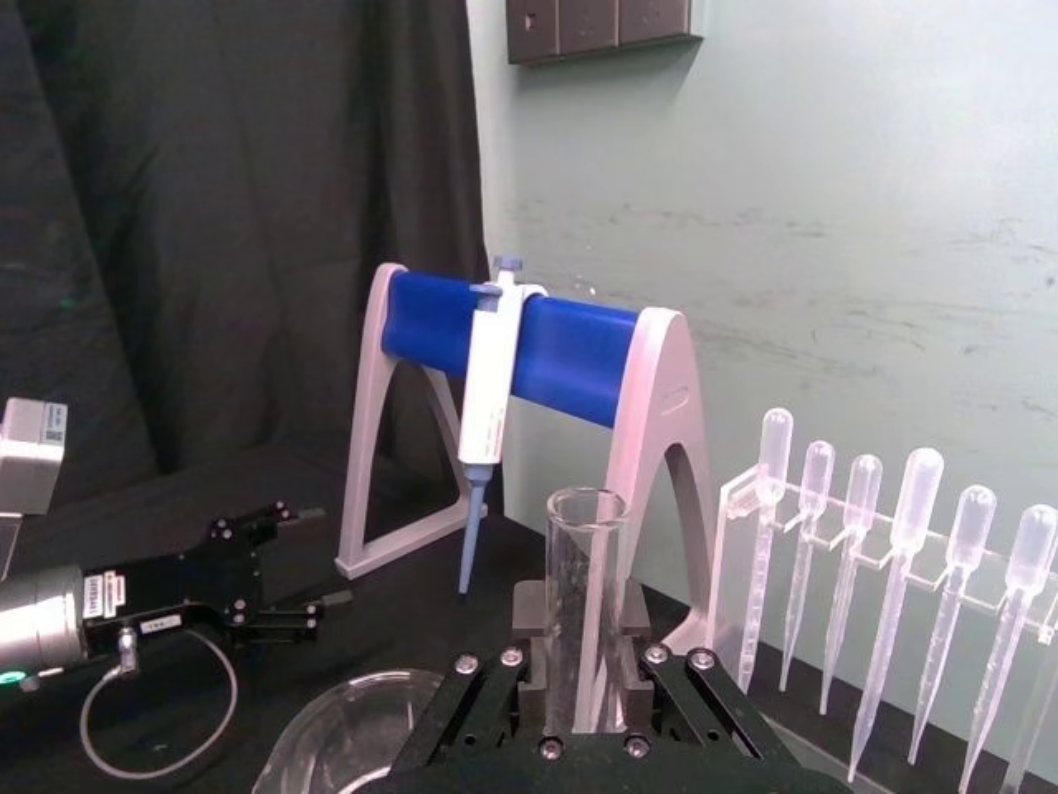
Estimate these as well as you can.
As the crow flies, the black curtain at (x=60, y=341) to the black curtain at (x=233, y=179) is 26cm.
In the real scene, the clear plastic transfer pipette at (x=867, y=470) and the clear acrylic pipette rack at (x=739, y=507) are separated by 7cm, point to point.
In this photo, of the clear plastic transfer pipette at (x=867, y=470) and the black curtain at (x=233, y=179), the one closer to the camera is the clear plastic transfer pipette.
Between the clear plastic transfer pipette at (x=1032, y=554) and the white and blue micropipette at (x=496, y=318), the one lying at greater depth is the white and blue micropipette.
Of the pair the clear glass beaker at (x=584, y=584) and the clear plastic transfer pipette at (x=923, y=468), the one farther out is the clear plastic transfer pipette.
